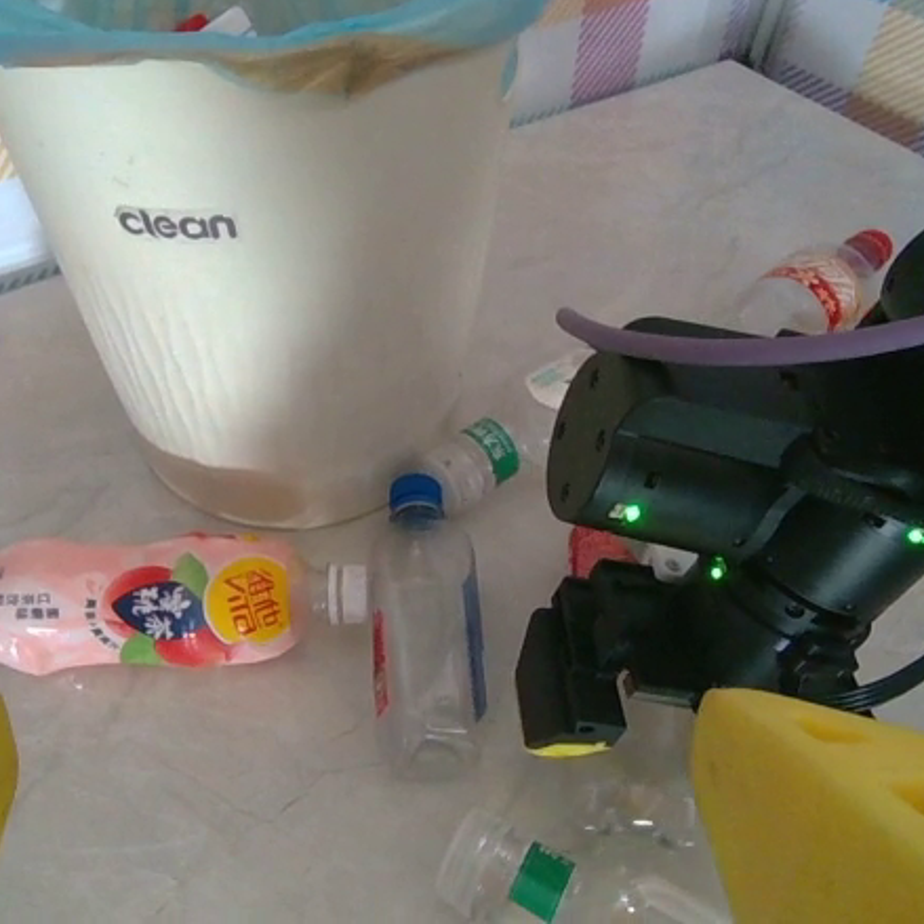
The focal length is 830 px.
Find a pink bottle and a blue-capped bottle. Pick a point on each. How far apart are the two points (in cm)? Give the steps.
Pink bottle: pixel (192, 598), depth ~ 40.6 cm
Blue-capped bottle: pixel (426, 588), depth ~ 41.9 cm
Difference across the image ~ 11.6 cm
Depth difference = 41.9 - 40.6 = 1.3 cm
Straight-line distance = sqrt(difference across the image**2 + depth difference**2) = sqrt(11.6**2 + 1.3**2) = 11.7 cm
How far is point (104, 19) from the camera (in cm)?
45.3
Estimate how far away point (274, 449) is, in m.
0.44
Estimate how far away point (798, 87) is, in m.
0.93
